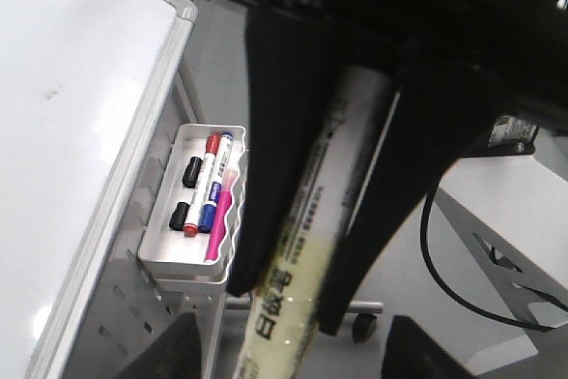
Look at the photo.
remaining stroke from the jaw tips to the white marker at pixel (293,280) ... 1.0 cm
